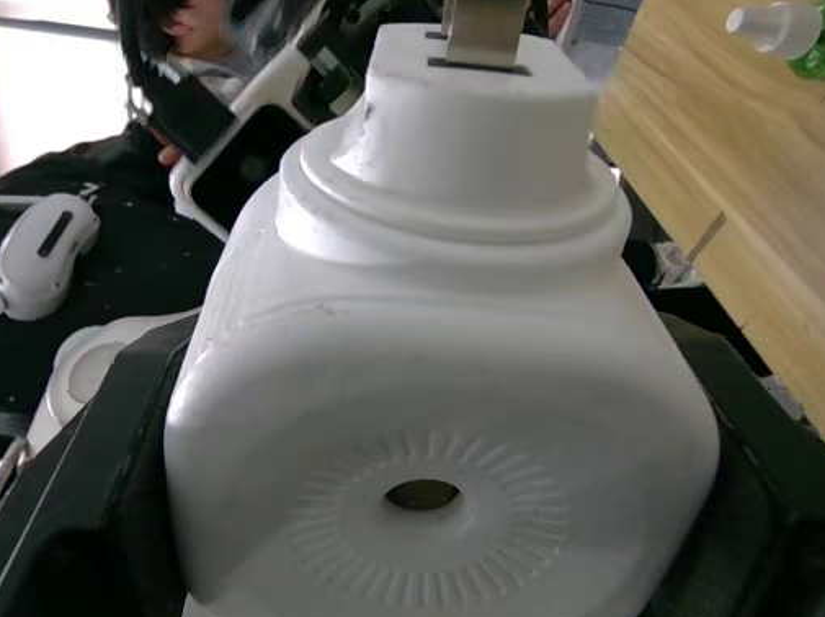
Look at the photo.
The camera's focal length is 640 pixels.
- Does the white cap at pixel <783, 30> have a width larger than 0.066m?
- no
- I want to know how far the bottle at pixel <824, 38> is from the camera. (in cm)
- 34.0cm
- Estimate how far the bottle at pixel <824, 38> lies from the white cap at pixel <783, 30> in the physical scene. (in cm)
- 2.2cm
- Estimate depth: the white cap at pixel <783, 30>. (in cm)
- 34.2cm
